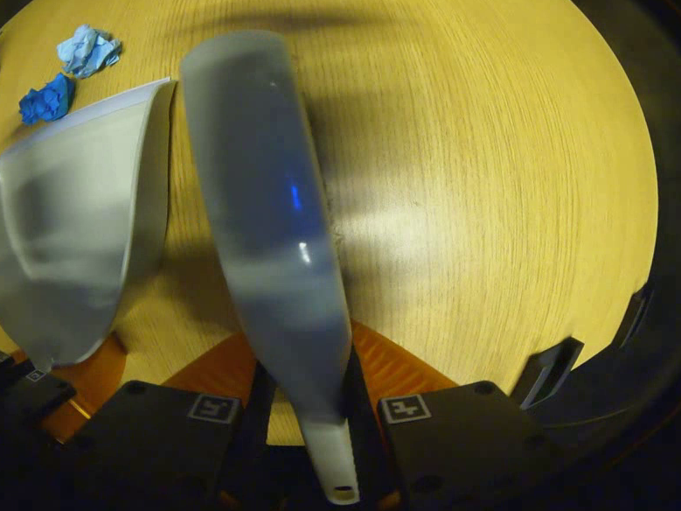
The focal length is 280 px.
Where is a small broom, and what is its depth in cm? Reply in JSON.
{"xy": [263, 195], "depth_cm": 8.0}
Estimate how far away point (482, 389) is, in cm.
5.8
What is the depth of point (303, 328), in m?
0.09
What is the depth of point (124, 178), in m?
0.13
